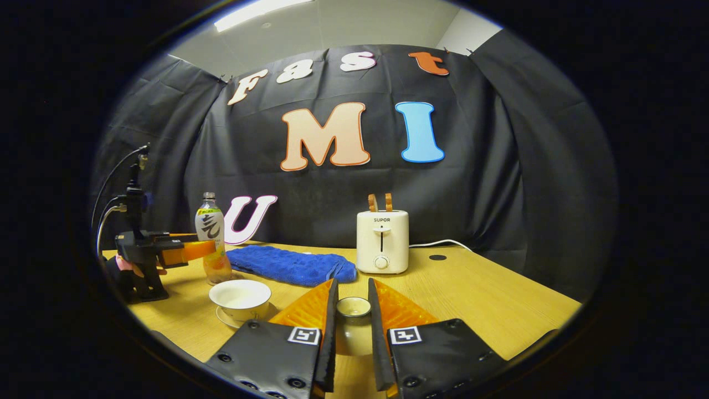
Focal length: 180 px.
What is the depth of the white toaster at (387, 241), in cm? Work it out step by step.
True span ≈ 12.8 cm
Endpoints: (356, 241), (408, 241)
Span in the image = 408 - 356 = 52 px
Distance = focal length · true span / span in the image = 180 · 12.8 / 52 = 44.3 cm
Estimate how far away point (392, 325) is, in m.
0.070
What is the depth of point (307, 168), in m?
0.745
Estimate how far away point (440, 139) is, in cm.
64.2
